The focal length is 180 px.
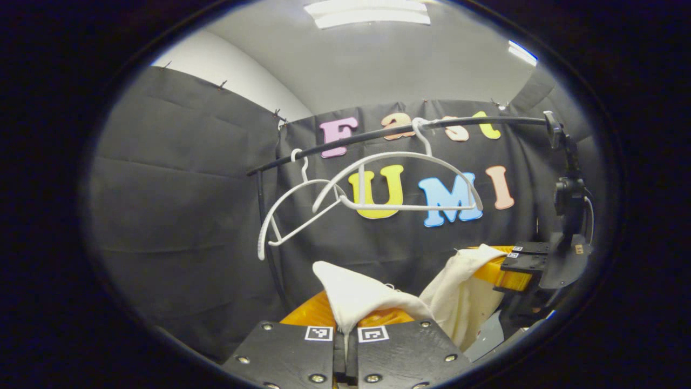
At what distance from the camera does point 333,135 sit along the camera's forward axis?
45.71 inches

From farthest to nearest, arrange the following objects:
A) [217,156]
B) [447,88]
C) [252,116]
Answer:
[447,88], [252,116], [217,156]

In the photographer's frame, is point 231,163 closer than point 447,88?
Yes

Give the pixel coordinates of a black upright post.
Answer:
[268,237]

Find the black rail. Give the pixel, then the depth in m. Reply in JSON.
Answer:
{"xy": [387, 132], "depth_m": 0.319}

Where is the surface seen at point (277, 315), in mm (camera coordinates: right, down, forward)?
(-354, 705, 660)

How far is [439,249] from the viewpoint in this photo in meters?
0.743

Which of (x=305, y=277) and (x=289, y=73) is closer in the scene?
(x=305, y=277)

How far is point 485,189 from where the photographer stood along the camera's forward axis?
69.9cm

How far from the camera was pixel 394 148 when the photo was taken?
1.022 metres

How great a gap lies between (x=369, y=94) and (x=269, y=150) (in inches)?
81.41

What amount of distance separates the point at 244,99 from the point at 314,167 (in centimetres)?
84.3

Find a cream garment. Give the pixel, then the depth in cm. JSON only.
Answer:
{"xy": [367, 294], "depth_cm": 9.4}

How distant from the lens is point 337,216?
3.035 feet

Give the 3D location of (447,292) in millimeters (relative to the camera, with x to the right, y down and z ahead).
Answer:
(100, 104, 121)

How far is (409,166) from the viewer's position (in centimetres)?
95.6

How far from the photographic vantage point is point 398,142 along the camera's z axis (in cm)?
102.1

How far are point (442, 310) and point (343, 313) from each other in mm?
122

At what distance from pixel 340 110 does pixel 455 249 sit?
1340 mm

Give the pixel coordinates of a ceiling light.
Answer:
(367,13)

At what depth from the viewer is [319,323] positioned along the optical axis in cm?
7.3
